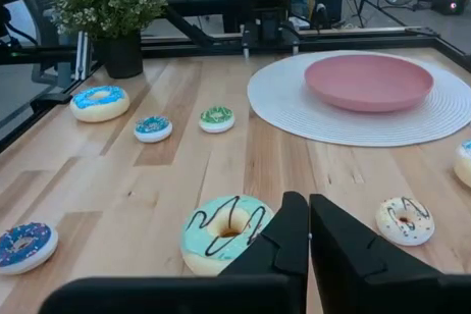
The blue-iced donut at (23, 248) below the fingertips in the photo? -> yes
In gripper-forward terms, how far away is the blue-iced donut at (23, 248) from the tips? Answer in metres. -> 0.128 m
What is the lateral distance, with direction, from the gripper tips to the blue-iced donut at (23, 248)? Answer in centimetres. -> 21.8 cm to the left
